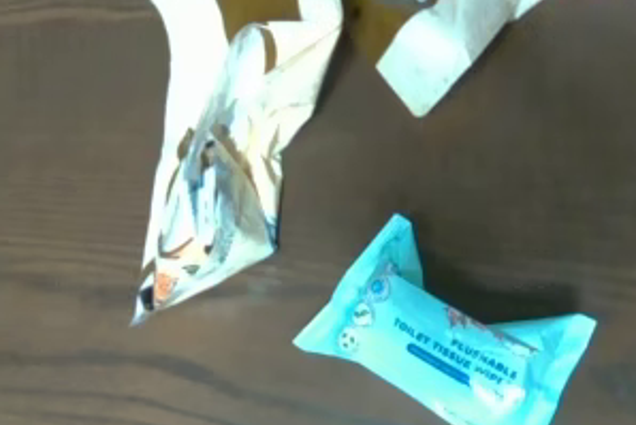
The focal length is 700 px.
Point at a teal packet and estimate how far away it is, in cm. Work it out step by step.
Location: (483, 372)
Opposite edges: (349, 270), (557, 405)
Span in the image = √((557 - 349)² + (405 - 270)²) = 248 px
True span ≈ 11.8 cm
Depth = focal length × true span / span in the image = 700 × 11.8 / 248 = 33.3 cm
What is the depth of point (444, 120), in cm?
39.3
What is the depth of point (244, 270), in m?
0.408
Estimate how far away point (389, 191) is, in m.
0.393
